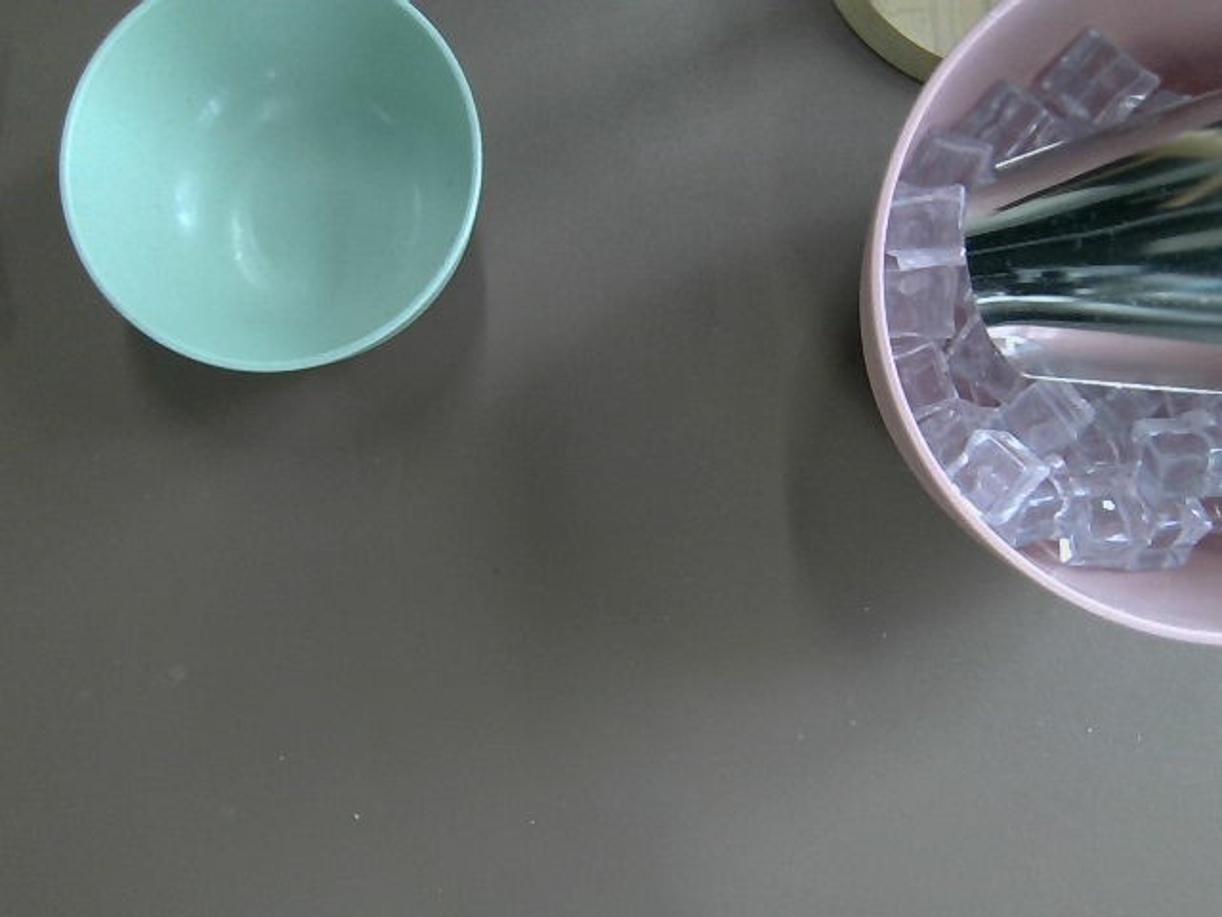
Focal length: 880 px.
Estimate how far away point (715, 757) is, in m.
0.329
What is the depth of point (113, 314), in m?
0.334
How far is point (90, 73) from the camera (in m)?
0.278
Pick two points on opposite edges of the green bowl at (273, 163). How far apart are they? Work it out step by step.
Actual size ≈ 13.1 cm
Edges: (62, 185), (480, 185)
Size in the image = 480 - 62 = 418 px
